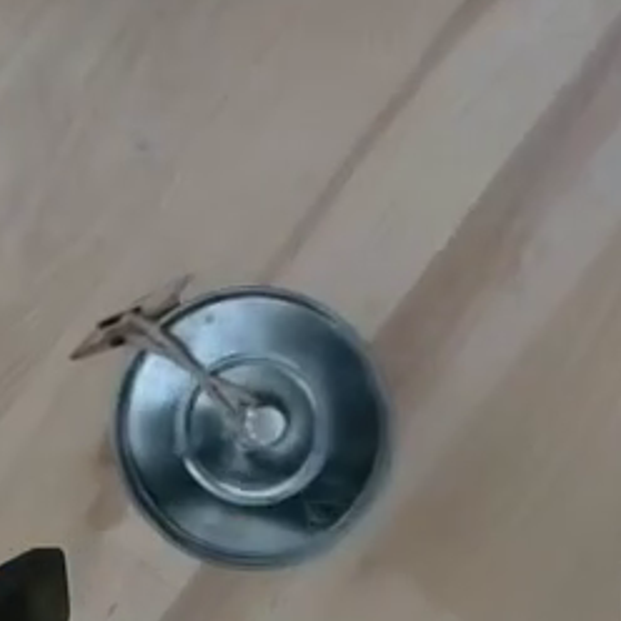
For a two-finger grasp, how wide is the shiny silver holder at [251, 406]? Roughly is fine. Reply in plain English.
I'd say 7 cm.
